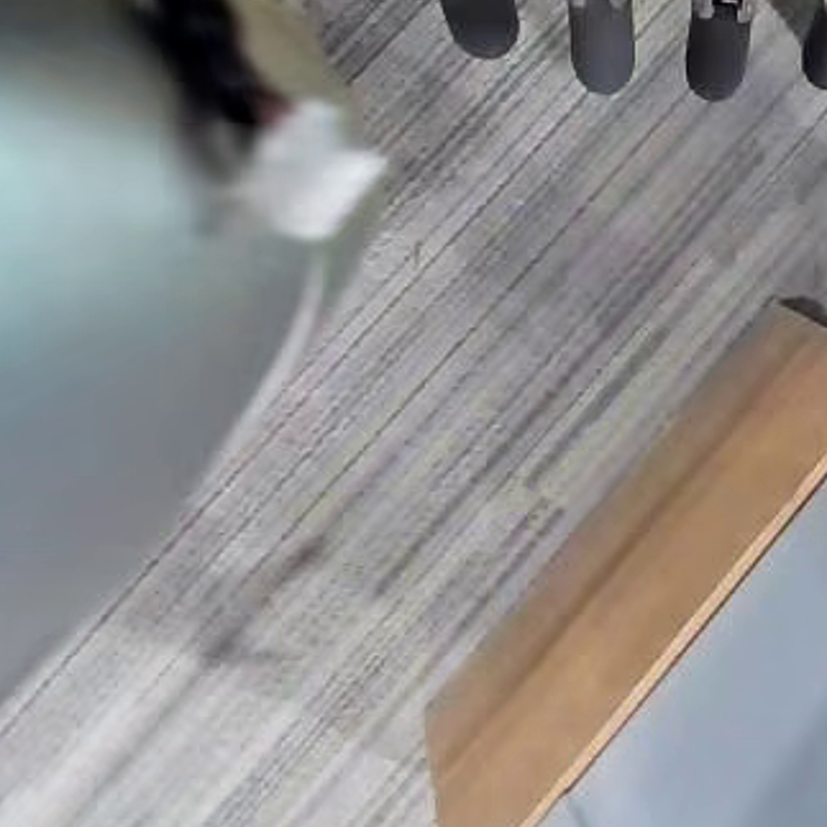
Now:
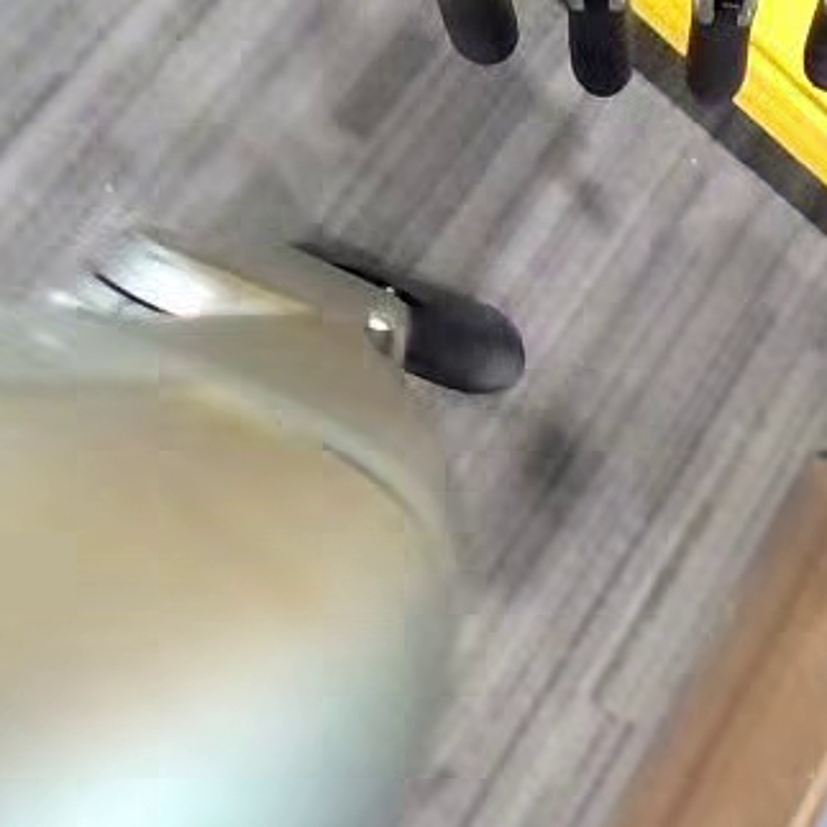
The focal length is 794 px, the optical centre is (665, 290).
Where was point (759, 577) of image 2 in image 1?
[701, 400]
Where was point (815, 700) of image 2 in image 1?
[738, 510]
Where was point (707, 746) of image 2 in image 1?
[630, 537]
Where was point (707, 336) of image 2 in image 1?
[694, 165]
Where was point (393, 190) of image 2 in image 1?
out of view
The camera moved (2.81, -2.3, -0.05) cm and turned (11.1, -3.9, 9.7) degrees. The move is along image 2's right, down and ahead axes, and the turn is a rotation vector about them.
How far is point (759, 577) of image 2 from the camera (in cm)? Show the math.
In image 1: (701, 400)
Lens distortion: small
Without the rotation = (701, 400) rotated by (-11.1, 3.9, -9.7) degrees = (791, 551)
Parallax in x = 791 - 759 = 32 px
Pixels from centre = 791 - 665 = 126 px
Depth = (focal length · move right - pixels from centre · move ahead) / parallax = (794 · 2.81 - 126 · (-0.05)) / 32 = (2231.14 - (-6.3)) / 32 = 2237.44 / 32 = 69.9 cm
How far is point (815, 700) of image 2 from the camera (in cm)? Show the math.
In image 1: (738, 510)
Lens distortion: small
Without the rotation = (738, 510) rotated by (-11.1, 3.9, -9.7) degrees = (854, 668)
Parallax in x = 854 - 815 = 39 px
Pixels from centre = 854 - 665 = 189 px
Depth = (focal length · move right - pixels from centre · move ahead) / parallax = (794 · 2.81 - 189 · (-0.05)) / 39 = (2231.14 - (-9.45)) / 39 = 2240.59 / 39 = 57.5 cm
